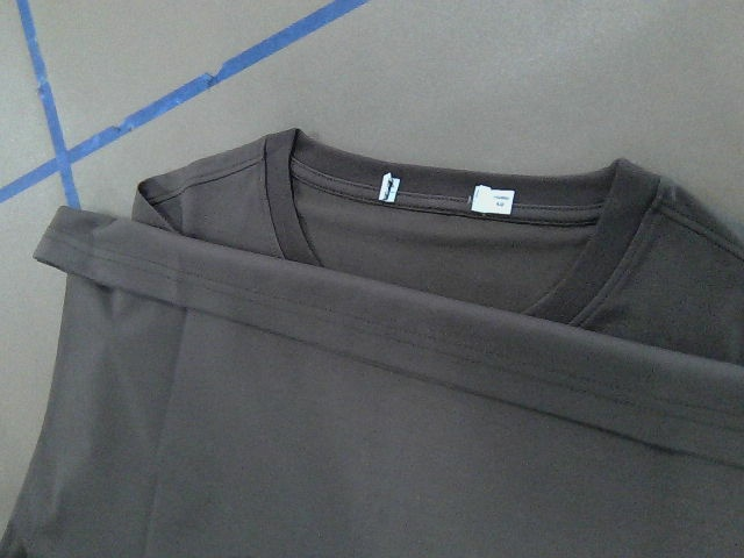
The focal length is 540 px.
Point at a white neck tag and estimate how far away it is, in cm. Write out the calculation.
Position in the image: (489, 200)
Endpoints: (472, 196), (512, 204)
Span in pixels = √((512 − 472)² + (204 − 196)²) = 41 px
Physical span ≈ 2.0 cm
Depth = focal length × physical span ÷ span in pixels = 540 × 2.0 ÷ 41 = 26.3 cm
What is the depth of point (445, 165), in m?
0.276
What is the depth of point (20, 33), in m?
0.378
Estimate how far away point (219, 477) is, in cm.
31.7
